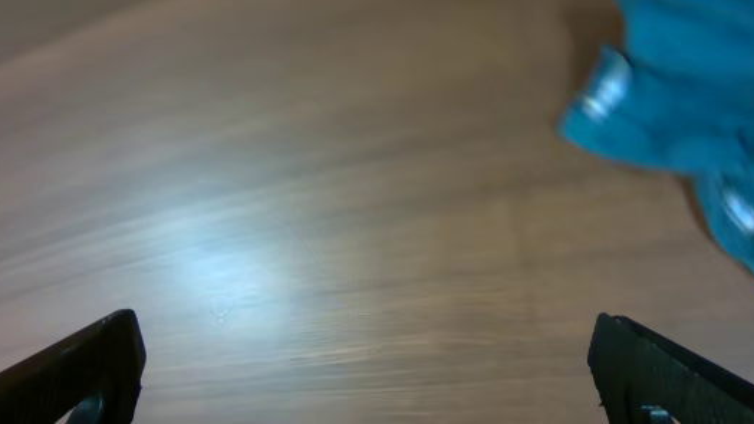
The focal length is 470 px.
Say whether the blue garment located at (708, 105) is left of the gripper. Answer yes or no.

No

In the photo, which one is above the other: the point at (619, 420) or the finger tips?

The finger tips

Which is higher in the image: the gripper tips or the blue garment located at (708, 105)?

The blue garment located at (708, 105)

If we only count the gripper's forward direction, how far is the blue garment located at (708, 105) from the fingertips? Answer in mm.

215 mm

